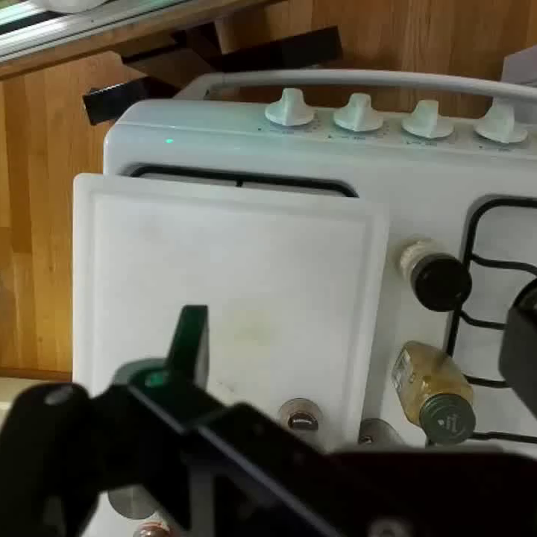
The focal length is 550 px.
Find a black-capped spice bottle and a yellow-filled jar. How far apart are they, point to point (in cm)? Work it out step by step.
Black-capped spice bottle: at (436, 277), depth ~ 46.2 cm
Yellow-filled jar: at (431, 392), depth ~ 45.3 cm
Gap in the image plane ~ 9.5 cm
Depth gap = 46.2 - 45.3 = 0.9 cm
Distance = sqrt(gap in the image plane**2 + depth gap**2) = sqrt(9.5**2 + 0.9**2) = 9.5 cm
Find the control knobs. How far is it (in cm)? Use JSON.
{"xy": [428, 121], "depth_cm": 52.9}
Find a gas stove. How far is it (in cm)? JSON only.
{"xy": [418, 178], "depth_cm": 51.0}
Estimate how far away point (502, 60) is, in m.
1.26
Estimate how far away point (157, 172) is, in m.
0.52
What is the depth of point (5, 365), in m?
1.64
